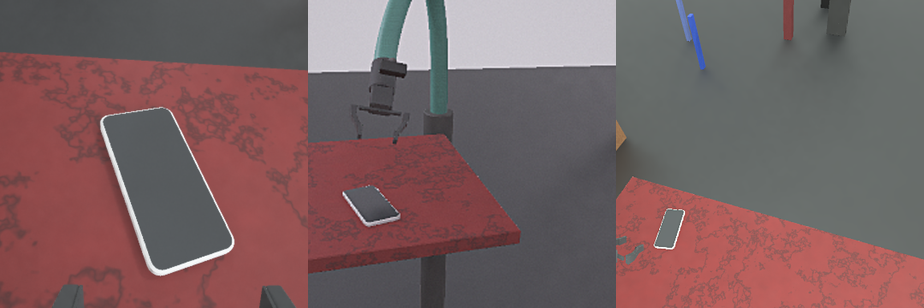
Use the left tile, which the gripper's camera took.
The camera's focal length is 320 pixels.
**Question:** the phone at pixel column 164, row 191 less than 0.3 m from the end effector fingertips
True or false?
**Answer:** True

